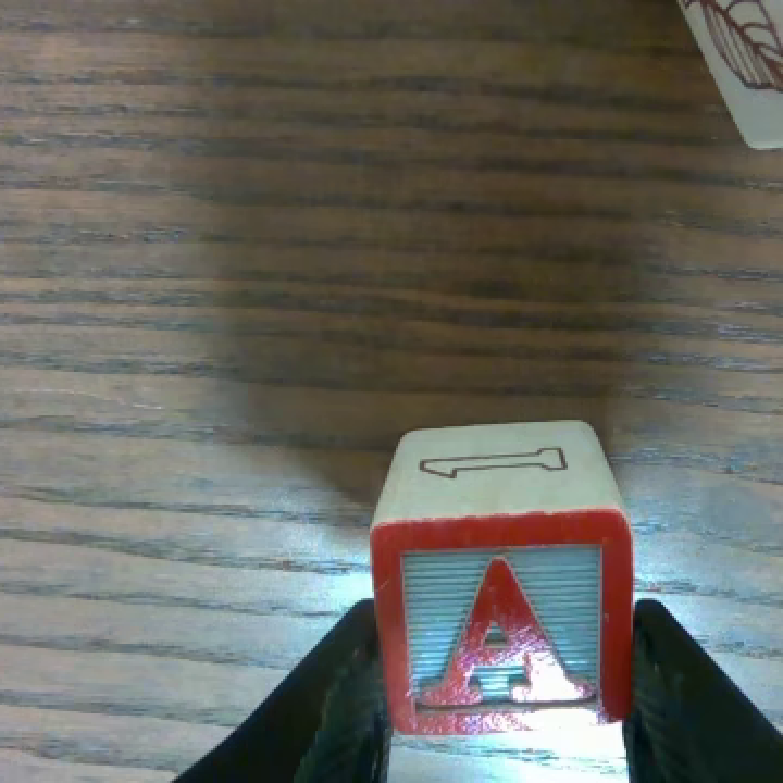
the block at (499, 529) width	3 cm
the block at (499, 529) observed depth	8 cm
